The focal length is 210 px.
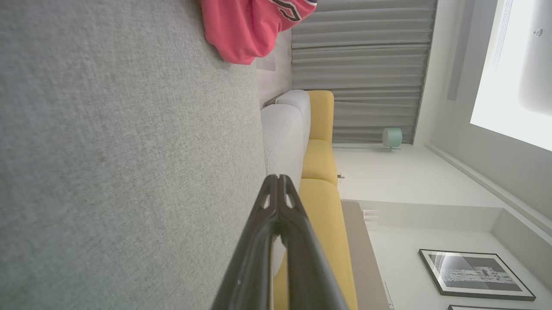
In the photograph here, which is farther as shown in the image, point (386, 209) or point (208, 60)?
point (386, 209)

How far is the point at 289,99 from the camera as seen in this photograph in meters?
1.84

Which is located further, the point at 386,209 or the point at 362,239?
the point at 386,209

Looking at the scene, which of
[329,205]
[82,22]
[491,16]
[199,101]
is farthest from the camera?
[491,16]

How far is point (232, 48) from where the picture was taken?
0.648ft

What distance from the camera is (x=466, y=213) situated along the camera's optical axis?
6.142 feet

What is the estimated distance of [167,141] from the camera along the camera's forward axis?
0.15m

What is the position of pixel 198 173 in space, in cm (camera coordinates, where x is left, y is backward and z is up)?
(6.8, -18.3, -0.7)

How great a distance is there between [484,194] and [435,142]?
1568 mm

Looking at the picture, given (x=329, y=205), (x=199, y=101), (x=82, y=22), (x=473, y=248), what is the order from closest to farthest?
(x=82, y=22) → (x=199, y=101) → (x=329, y=205) → (x=473, y=248)

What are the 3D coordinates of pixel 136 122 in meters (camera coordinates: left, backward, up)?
(0.083, -0.124, 0.026)

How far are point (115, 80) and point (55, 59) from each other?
0.089 feet

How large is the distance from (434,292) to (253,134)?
183.9cm

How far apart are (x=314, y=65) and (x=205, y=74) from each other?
3.59m

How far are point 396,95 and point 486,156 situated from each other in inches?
59.47

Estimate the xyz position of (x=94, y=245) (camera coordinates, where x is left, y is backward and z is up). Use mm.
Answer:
(94, -105, -41)

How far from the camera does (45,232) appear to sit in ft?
0.28

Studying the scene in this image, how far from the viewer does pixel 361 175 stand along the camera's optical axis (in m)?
2.54

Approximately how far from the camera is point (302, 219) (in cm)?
7.6

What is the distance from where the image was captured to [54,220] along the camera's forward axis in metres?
0.09

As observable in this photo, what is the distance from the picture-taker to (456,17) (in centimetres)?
274.7

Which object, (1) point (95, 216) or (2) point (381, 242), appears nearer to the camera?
(1) point (95, 216)
